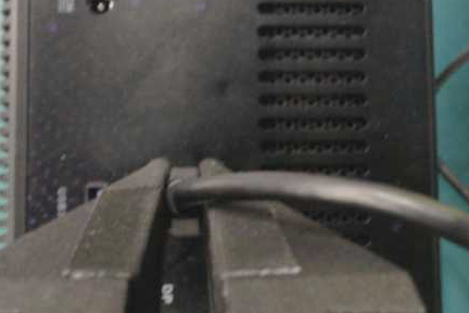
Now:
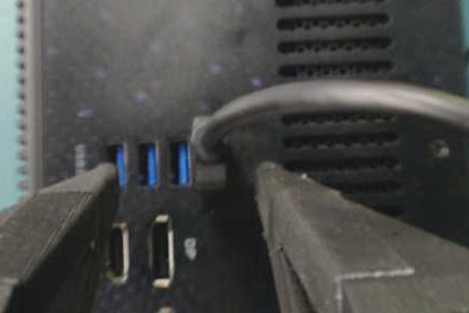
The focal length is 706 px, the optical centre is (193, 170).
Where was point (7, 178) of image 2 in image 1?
out of view
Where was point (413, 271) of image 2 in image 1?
on the gripper
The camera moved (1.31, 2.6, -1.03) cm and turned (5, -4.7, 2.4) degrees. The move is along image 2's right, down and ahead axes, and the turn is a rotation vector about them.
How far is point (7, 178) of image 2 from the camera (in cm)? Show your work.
Same point in image 1: out of view, so can't triangulate
Depth by eye ≈ 40.3 cm
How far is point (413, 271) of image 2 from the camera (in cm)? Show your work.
Same point in image 1: it moves with the camera, so can't triangulate
Depth by eye ≈ 8.8 cm
